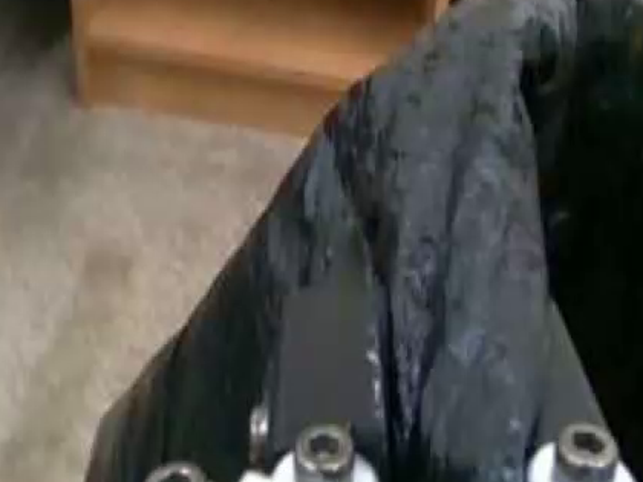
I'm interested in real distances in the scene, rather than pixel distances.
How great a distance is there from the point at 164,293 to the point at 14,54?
395 mm

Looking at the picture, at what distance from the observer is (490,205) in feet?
0.390

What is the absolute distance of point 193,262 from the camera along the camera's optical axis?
702 millimetres

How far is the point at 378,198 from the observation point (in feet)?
0.426

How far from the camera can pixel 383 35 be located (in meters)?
0.905

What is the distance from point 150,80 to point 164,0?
0.097m

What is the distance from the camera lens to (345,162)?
0.468 ft

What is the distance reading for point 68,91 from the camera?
87.4 centimetres

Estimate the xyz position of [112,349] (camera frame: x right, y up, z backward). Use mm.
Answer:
(-171, -67, -617)

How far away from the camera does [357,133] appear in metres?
0.143

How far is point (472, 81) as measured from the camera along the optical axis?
0.137 meters

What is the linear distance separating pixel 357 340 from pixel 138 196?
675mm

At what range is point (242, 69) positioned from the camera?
829 millimetres

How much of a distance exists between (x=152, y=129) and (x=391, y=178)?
74.4 cm

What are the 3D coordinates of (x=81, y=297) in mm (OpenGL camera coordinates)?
(-208, -37, -654)

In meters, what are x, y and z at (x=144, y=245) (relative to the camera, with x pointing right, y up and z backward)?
(-0.165, -0.004, -0.707)

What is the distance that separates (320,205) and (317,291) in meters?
0.024
